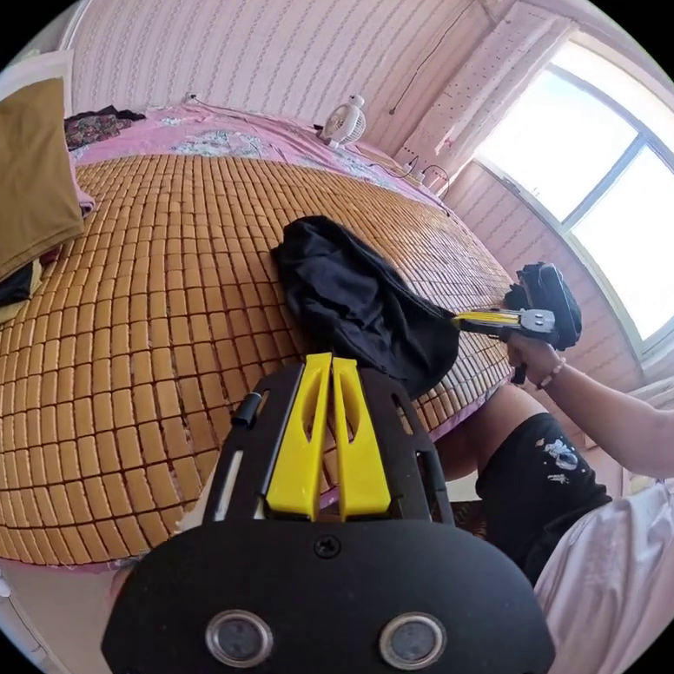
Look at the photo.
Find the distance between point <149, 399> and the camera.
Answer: 22.2 centimetres
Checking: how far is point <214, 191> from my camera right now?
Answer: 49.5 centimetres
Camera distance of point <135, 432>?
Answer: 19.5 centimetres
